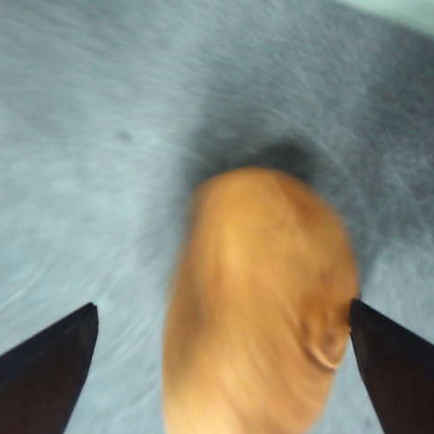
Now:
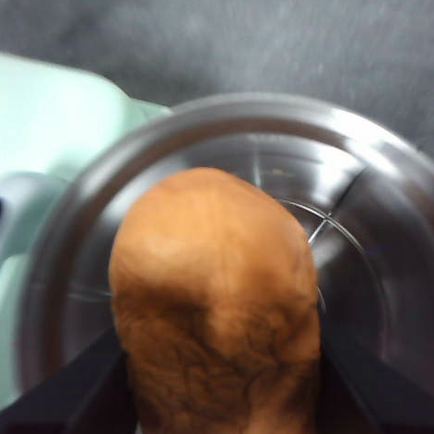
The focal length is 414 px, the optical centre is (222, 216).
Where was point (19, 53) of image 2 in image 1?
out of view
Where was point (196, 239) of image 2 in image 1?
moved
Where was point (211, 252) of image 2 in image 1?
moved
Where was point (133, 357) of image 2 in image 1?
on the gripper
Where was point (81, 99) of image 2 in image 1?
out of view
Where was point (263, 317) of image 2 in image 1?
moved
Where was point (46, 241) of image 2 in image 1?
out of view
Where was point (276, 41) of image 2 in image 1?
out of view
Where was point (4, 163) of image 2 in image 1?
out of view
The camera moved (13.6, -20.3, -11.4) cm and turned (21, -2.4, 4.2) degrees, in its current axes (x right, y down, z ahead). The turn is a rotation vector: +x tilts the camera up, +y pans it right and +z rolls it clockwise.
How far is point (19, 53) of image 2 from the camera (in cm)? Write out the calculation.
Match in image 1: out of view, so can't triangulate
Depth ~ 33.0 cm
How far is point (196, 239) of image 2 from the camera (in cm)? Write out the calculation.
Match in image 1: it moved, so can't triangulate
Depth ~ 8.0 cm
